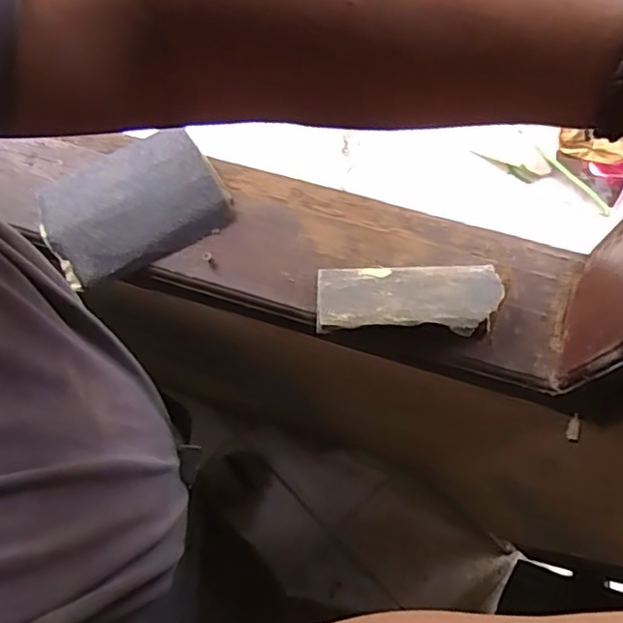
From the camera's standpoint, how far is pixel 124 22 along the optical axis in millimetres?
206

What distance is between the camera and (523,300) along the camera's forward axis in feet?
1.592

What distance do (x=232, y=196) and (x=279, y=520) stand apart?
867mm

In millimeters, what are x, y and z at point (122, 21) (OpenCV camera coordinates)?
(-65, -100, 206)

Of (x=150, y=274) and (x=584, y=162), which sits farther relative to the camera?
(x=584, y=162)

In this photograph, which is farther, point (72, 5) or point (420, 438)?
point (420, 438)

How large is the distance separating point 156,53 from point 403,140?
4.779 feet

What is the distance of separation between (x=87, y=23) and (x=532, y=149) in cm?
137.1

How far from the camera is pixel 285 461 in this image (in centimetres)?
127.0

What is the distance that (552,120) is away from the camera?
22.5 centimetres

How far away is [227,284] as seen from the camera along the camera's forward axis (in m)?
0.509

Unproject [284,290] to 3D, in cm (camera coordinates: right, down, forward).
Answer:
(-2.2, -1.8, 50.2)

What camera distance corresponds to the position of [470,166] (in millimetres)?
1510

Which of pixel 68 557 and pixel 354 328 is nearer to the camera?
pixel 68 557

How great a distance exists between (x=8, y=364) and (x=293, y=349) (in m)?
0.685

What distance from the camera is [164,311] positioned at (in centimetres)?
91.4

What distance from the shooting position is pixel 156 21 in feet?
0.674

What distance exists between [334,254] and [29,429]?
0.296 metres

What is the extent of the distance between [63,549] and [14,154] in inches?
17.02

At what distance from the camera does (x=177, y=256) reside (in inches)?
20.25

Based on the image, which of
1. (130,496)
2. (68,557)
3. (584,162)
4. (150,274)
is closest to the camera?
(68,557)

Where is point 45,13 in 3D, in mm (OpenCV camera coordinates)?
(-92, -103, 206)

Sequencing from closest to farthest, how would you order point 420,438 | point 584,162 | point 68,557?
point 68,557
point 420,438
point 584,162
